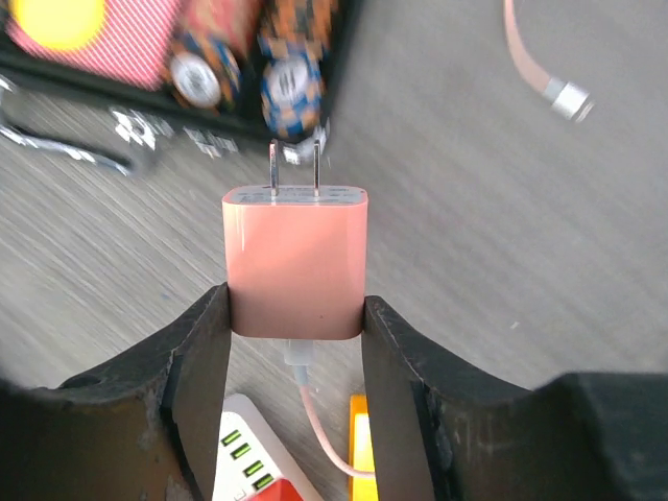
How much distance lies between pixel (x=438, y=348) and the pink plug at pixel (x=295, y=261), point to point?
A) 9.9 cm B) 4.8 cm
B

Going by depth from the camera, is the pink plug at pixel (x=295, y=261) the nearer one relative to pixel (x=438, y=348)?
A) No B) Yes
A

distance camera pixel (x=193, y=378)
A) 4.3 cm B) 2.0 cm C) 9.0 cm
C

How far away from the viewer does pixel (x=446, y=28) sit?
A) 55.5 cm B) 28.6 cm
B

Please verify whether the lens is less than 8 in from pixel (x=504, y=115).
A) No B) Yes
A

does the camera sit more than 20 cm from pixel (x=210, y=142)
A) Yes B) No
A

